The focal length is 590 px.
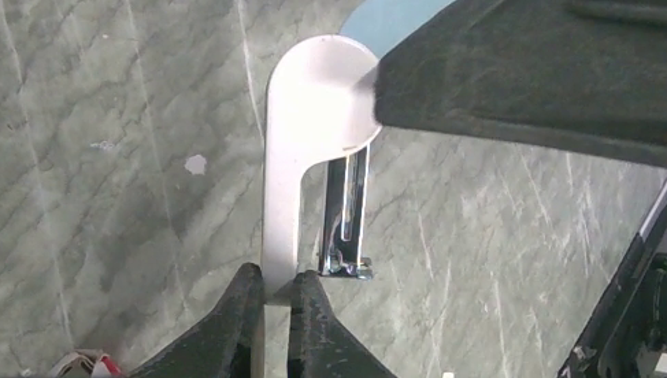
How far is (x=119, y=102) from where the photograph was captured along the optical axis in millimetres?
169

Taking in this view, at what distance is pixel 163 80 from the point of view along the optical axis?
0.18 m

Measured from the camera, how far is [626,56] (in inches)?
3.97

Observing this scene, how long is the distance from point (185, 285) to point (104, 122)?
5.5 centimetres

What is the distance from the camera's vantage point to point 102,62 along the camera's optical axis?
0.542 ft

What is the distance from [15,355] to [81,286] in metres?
0.02

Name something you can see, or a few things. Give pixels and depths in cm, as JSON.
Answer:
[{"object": "metal magazine", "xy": [345, 217], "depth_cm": 13.8}]

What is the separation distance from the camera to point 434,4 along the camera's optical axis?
0.12m

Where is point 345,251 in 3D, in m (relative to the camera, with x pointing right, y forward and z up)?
(0.003, 0.140, -0.015)

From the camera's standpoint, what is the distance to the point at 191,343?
3.68 inches

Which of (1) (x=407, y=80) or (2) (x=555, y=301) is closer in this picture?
(1) (x=407, y=80)

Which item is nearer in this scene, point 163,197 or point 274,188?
point 274,188

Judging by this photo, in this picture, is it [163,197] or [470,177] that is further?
[470,177]

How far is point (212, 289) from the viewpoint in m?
0.19

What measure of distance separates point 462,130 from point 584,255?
0.30 metres

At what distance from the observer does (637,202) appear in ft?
1.39

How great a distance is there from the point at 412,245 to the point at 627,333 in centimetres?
21.2

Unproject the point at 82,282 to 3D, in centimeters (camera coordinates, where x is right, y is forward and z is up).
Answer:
(-6.9, 15.9, -2.6)
